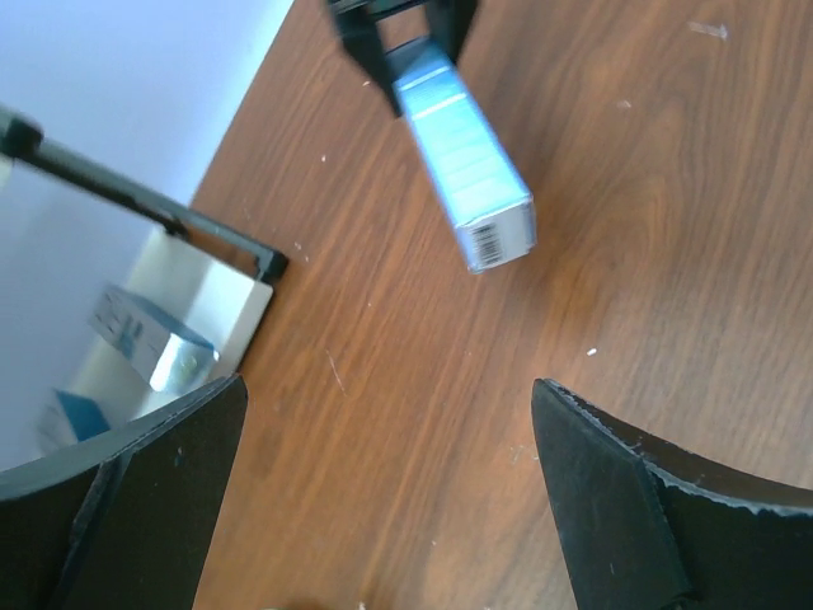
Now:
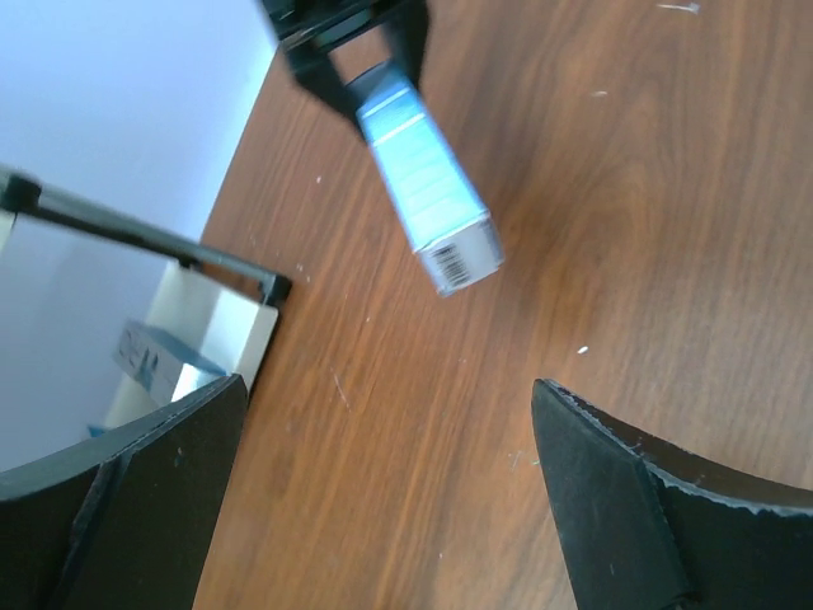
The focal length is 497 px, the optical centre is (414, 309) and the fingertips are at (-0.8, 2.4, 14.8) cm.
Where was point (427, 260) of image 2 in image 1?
[465, 237]
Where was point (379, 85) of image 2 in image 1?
[416, 61]
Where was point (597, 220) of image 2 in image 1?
[614, 227]
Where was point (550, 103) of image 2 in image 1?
[574, 106]
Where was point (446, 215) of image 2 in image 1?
[489, 195]
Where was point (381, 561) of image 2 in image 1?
[371, 545]
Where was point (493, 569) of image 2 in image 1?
[488, 559]
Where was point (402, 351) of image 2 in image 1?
[404, 339]
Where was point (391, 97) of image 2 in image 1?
[430, 73]
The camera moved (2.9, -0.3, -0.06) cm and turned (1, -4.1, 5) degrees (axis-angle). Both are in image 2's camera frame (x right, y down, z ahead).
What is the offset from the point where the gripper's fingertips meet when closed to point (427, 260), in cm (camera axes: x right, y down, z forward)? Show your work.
Match in image 1: (465, 237)
Lens distortion: small
Without the rotation = (465, 237) rotated by (-1, 4.1, -5) degrees = (495, 239)
Shift in x = 495 − 427 = 68 px
Pixels from centre = 495 − 414 = 81 px
Depth = (focal length × move right − pixels from centre × move ahead) / shift = (497 × 2.9 − 81 × (-0.06)) / 68 = (1441.3 − (-4.86)) / 68 = 1446.16 / 68 = 21.3 cm
Right of the camera = (x − centre x) × depth / focal length = (427 − 414) × 21.3 / 497 = 0.6 cm
Down from the camera = (y − centre y) × depth / focal length = (260 − 309) × 21.3 / 497 = -2.1 cm
From the fingertips = (right, down, depth) − fingertips = (0.6, -2.1, 21.3) − (-0.8, 2.4, 14.8) = (1.4, -4.5, 6.5) cm
Would the fingertips close on that exact spot? no
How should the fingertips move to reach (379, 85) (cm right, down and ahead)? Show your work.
Match in image 1: (416, 61)
Lens distortion: small
Without the rotation = (416, 61) rotated by (-1, 4.1, -5) degrees = (430, 71)
Shift in x = 430 − 379 = 51 px
Pixels from centre = 430 − 414 = 16 px
Depth = (focal length × move right − pixels from centre × move ahead) / shift = (497 × 2.9 − 16 × (-0.06)) / 51 = (1441.3 − (-0.96)) / 51 = 1442.26 / 51 = 28.3 cm
Right of the camera = (x − centre x) × depth / focal length = (379 − 414) × 28.3 / 497 = -2.0 cm
Down from the camera = (y − centre y) × depth / focal length = (85 − 309) × 28.3 / 497 = -12.8 cm
From the fingertips = (right, down, depth) − fingertips = (-2.0, -12.8, 28.3) − (-0.8, 2.4, 14.8) = (-1.2, -15.2, 13.5) cm
Would the fingertips close on that exact spot? no
